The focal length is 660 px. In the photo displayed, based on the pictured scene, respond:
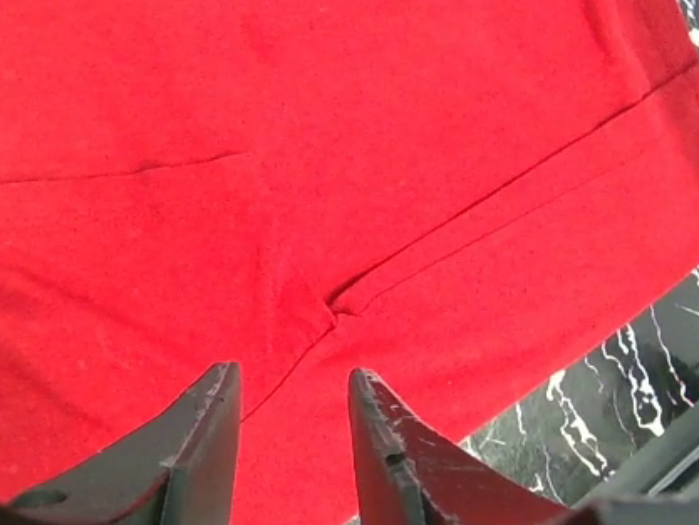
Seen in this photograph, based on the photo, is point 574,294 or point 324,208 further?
point 574,294

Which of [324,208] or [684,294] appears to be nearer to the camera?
[324,208]

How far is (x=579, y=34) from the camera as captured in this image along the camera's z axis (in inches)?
18.43

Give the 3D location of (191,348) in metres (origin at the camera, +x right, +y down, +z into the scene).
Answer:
(-0.078, 0.042, 0.316)

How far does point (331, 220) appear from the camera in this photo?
0.36 meters

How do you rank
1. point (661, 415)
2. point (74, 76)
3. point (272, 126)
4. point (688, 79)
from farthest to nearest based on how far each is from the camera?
point (688, 79)
point (661, 415)
point (272, 126)
point (74, 76)

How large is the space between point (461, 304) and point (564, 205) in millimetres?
107

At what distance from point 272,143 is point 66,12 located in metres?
0.12

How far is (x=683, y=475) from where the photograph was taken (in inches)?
18.33

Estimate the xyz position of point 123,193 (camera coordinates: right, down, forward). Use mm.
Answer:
(-110, -33, 313)

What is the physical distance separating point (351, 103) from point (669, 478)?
0.34 metres

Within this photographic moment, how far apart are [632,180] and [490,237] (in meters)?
0.13

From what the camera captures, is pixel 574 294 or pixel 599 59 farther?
pixel 599 59

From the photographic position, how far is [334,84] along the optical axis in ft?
1.24

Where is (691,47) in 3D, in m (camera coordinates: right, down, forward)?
(0.258, -0.162, 0.520)

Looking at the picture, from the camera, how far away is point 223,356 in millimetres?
322

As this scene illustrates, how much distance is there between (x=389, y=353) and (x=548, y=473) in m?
0.14

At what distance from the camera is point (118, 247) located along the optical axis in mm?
308

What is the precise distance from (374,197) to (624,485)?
25.9 cm

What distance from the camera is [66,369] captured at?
28.7cm

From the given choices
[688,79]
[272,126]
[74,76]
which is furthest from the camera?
[688,79]

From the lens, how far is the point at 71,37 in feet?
1.04

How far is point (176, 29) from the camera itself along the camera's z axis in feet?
1.12
